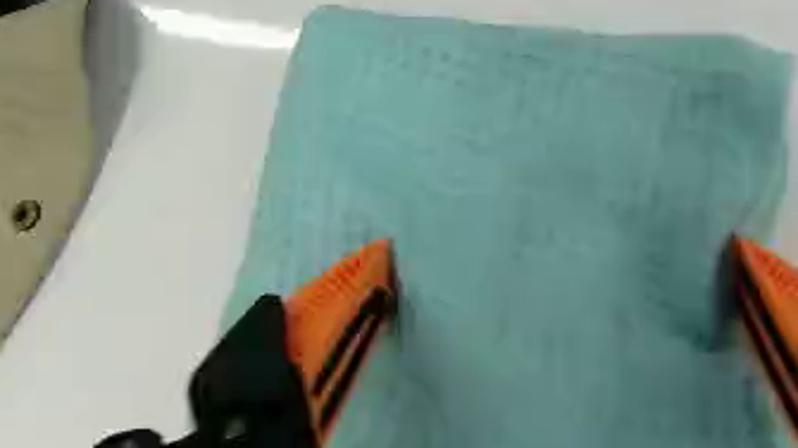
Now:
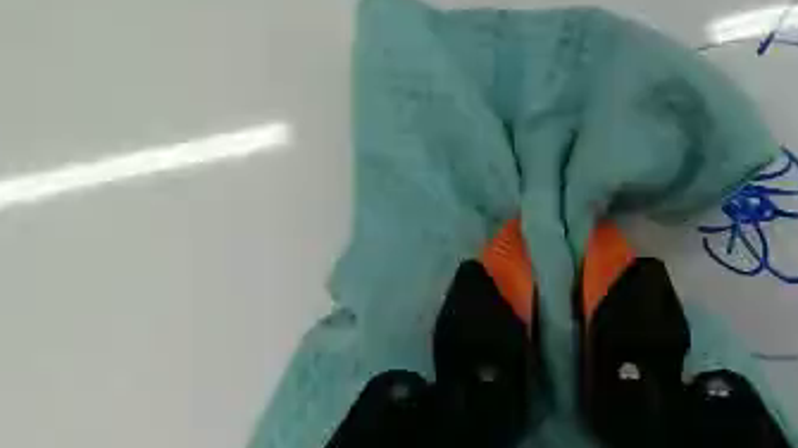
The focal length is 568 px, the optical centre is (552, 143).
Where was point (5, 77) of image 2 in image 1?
out of view
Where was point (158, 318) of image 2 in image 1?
hidden
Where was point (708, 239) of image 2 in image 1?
out of view
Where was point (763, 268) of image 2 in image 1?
out of view
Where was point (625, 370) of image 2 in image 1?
on the gripper
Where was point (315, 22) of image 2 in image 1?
out of view
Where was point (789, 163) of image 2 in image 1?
out of view
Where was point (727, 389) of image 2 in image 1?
on the gripper
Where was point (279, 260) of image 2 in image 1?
out of view
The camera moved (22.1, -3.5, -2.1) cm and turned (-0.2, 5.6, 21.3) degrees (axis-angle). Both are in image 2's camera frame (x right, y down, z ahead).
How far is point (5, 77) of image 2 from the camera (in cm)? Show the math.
Same point in image 1: out of view, so can't triangulate
Depth: about 25.2 cm
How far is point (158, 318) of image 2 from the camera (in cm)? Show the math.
Same point in image 1: hidden, so can't triangulate
Depth: about 21.4 cm
